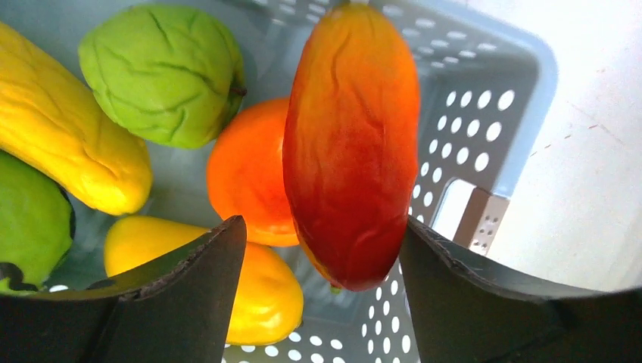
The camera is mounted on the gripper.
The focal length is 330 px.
(1) Which of the orange fruit @ (244, 173) or the green fruit @ (161, 60) survives longer if the picture is cropped downward from its top?
Solution: The orange fruit
(2) To drag a selection box from the center of the orange fruit @ (244, 173) to the center of the green fruit @ (161, 60) in top-origin pixel coordinates, would the y displacement be positive or negative?
Solution: Negative
